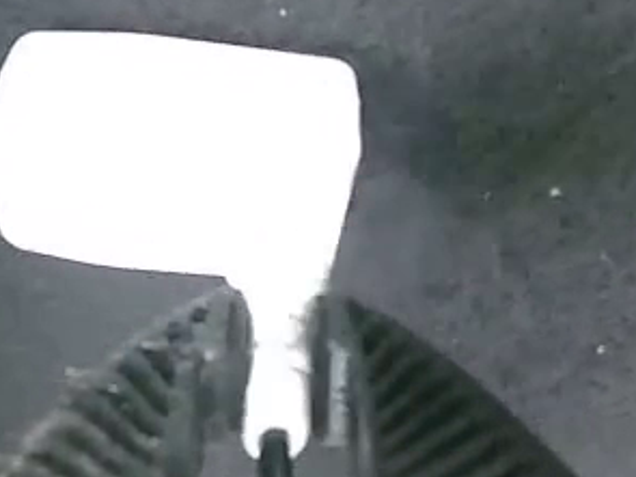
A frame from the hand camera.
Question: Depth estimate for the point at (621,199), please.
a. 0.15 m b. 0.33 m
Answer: a. 0.15 m

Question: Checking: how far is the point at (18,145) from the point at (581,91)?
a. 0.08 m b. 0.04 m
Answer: a. 0.08 m

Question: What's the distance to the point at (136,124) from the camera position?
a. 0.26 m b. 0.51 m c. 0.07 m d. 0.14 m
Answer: d. 0.14 m

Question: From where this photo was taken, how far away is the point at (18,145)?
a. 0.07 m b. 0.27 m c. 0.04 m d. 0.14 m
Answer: d. 0.14 m

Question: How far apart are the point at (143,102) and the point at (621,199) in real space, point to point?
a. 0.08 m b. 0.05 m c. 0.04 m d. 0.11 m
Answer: a. 0.08 m

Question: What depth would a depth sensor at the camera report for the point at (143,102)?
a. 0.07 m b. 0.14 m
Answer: b. 0.14 m

